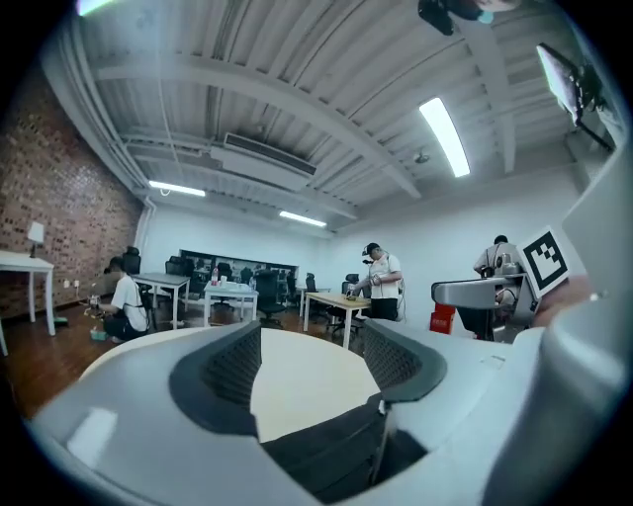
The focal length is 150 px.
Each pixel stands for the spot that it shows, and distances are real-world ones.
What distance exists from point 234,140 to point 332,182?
2008 mm

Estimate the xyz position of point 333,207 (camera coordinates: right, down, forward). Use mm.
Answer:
(423, -1061, 3565)

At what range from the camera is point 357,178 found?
276.5 cm

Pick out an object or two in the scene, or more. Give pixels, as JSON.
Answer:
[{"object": "bag", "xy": [331, 461]}]

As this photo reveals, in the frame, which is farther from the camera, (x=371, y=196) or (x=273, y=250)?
(x=273, y=250)

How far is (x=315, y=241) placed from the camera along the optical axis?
5.415 meters

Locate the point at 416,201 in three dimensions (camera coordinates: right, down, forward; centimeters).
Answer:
(205.7, -100.9, 264.8)

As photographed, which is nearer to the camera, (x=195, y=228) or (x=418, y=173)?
(x=418, y=173)

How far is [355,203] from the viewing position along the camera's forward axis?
3.791 m

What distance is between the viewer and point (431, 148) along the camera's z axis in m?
1.658

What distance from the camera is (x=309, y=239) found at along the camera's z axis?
5296mm

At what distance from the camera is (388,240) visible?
10.644 ft

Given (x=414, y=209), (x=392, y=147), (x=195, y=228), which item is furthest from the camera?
(x=195, y=228)

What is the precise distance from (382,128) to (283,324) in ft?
12.651

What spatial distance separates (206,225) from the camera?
3613 millimetres

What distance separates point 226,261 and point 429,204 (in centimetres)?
520.0

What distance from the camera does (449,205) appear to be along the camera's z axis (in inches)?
84.68

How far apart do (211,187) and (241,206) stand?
962 mm
